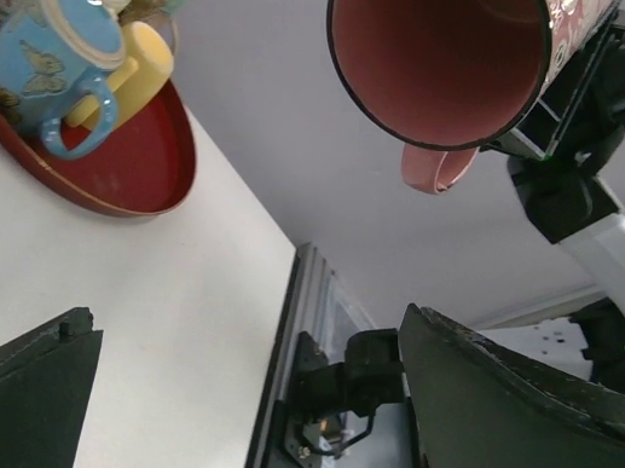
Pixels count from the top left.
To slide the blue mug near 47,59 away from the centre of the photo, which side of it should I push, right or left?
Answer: Right
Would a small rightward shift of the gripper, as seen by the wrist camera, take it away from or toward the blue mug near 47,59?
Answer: Away from
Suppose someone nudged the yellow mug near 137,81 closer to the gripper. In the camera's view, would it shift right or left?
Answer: Right
